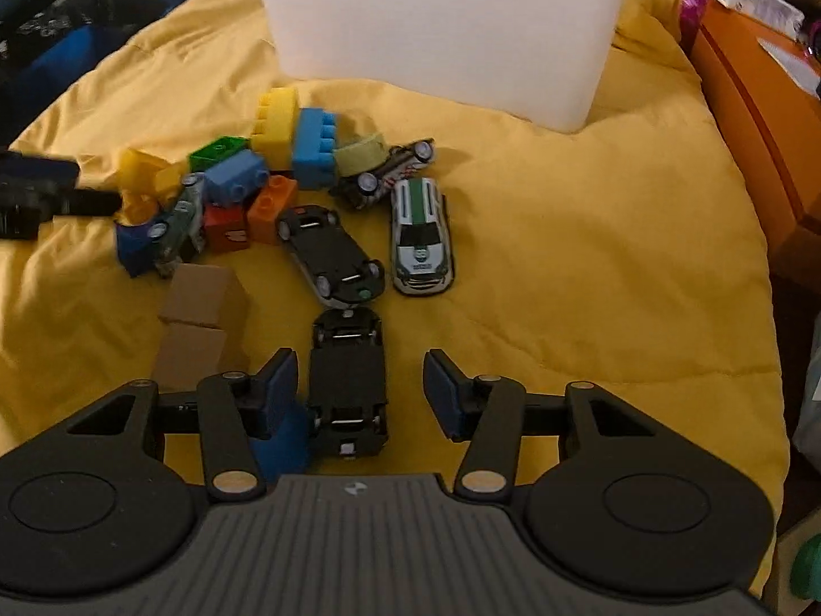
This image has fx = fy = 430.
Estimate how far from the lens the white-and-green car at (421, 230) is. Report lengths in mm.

Estimated at 191 millimeters.

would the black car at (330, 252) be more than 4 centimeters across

no

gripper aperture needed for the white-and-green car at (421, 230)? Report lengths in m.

roughly 0.027 meters

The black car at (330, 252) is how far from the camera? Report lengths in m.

Somewhere near 0.195 meters.

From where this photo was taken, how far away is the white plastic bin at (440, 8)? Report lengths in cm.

22.1 centimeters from the camera.

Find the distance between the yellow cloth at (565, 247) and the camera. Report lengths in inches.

It's 7.7 inches away.

